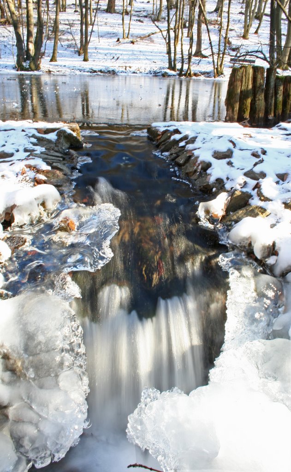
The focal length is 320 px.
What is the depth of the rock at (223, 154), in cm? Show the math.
Edge pixels: (212, 156), (232, 153)
Real span: about 31.5 cm
Span in pixels = sqrt((232 - 212)^2 + (156 - 153)^2) = 20 px
Depth = focal length * real span / span in pixels = 320 * 31.5 / 20 = 504.0 cm
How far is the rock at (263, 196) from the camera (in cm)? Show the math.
Edge pixels: (257, 188), (269, 201)
Real span: about 21.3 cm
Span in pixels = sqrt((269 - 257)^2 + (201 - 188)^2) = 18 px
Depth = focal length * real span / span in pixels = 320 * 21.3 / 18 = 378.7 cm
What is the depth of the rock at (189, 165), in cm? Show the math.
Edge pixels: (198, 157), (183, 174)
Real span: about 34.9 cm
Span in pixels = sqrt((198 - 183)^2 + (174 - 157)^2) = 23 px
Depth = focal length * real span / span in pixels = 320 * 34.9 / 23 = 485.6 cm
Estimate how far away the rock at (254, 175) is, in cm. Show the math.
Edge pixels: (244, 173), (265, 177)
Real span: about 28.6 cm
Span in pixels = sqrt((265 - 244)^2 + (177 - 173)^2) = 21 px
Depth = focal length * real span / span in pixels = 320 * 28.6 / 21 = 435.8 cm
